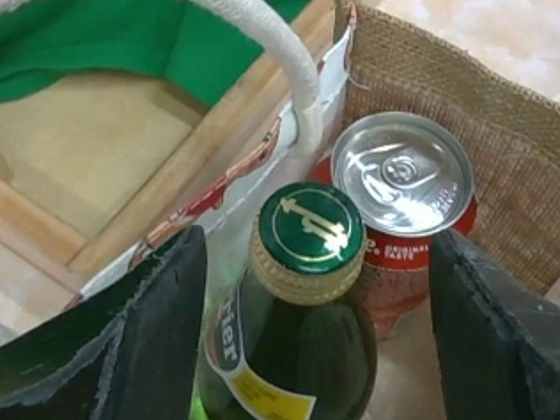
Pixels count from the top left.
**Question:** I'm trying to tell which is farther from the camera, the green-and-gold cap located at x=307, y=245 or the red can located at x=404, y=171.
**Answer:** That would be the red can.

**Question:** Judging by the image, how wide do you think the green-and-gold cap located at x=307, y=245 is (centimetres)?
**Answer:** Looks like 2.5 cm.

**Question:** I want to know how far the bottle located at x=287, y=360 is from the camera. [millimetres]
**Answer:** The bottle located at x=287, y=360 sits about 200 mm away.

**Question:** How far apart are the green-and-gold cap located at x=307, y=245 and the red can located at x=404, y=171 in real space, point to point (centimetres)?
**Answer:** Approximately 10.5 cm.

